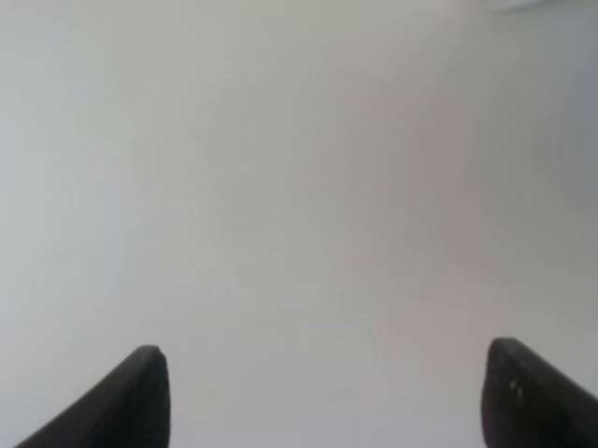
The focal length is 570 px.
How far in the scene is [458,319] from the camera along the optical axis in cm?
22.5

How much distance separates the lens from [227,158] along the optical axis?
8.05 inches

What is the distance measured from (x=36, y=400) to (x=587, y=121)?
0.237 m

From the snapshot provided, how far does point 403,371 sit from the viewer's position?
0.227m

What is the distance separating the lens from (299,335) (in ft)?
0.718

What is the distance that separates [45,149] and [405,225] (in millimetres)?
133

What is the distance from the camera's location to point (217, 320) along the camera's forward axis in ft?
0.715

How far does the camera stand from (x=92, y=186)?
8.01 inches

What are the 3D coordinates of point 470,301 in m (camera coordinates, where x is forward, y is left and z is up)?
(0.225, -0.068, -0.032)

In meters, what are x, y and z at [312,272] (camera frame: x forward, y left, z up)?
(0.215, -0.006, -0.019)

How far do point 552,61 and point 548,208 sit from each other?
5.5cm

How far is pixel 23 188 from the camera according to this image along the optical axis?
0.201 m

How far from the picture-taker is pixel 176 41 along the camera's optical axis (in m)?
0.193

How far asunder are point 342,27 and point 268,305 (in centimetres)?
10.5

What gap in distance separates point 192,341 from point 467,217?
11.6 centimetres

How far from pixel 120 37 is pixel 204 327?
10.8 centimetres

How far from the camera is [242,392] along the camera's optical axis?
223 millimetres

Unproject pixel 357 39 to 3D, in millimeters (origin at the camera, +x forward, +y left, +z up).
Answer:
(200, -21, 64)
